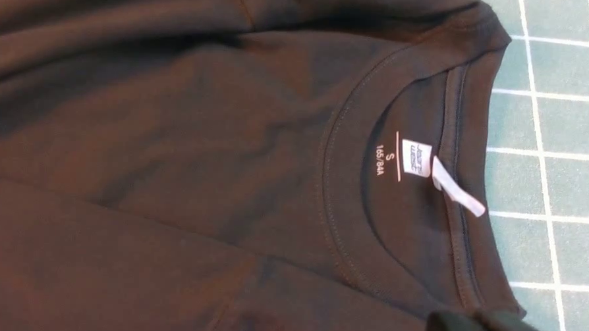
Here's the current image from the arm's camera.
the collar at (330, 168) depth (centimeters): 33.8
